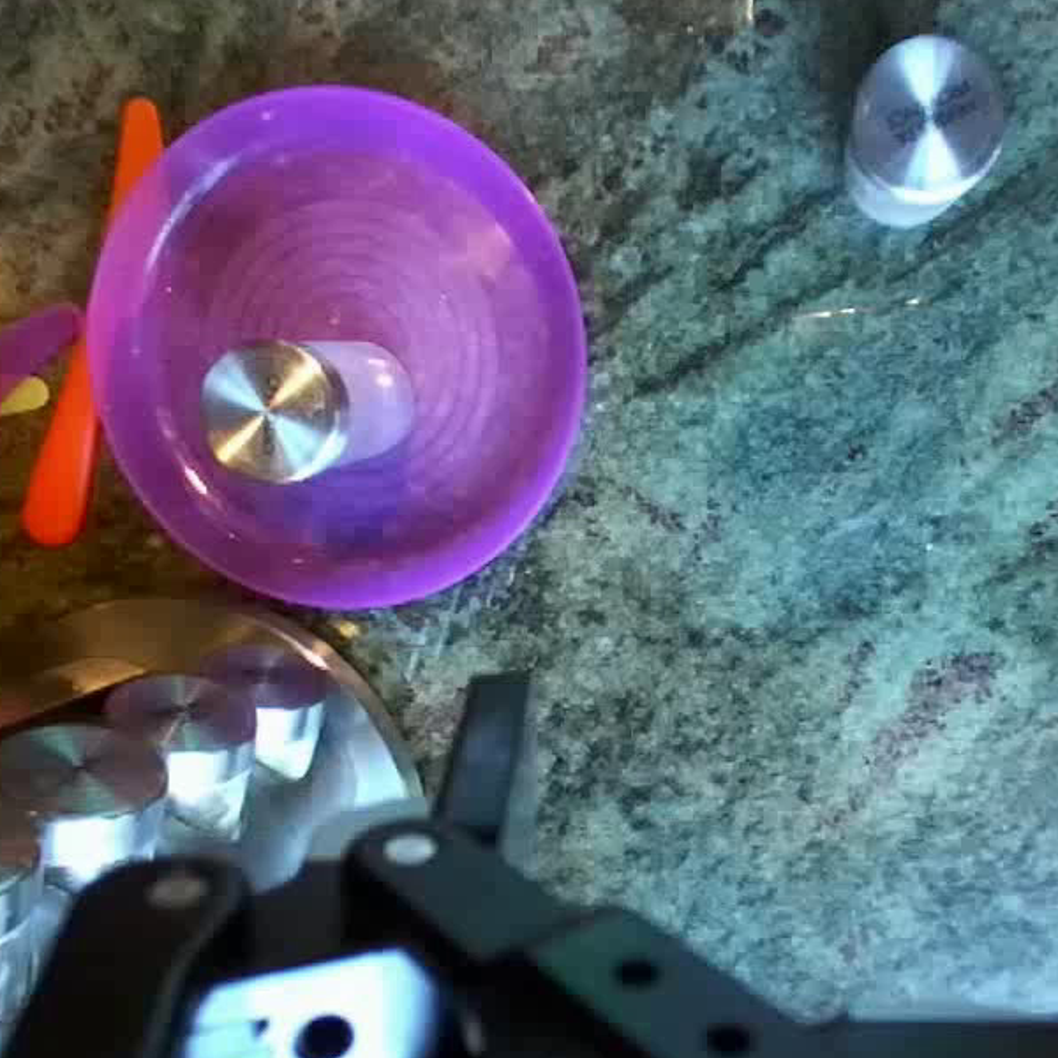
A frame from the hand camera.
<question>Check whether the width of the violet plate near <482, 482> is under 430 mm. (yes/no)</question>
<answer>Yes</answer>
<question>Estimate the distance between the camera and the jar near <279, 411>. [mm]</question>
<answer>About 401 mm.</answer>
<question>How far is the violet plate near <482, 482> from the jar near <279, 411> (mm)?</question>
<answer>That's roughly 101 mm.</answer>
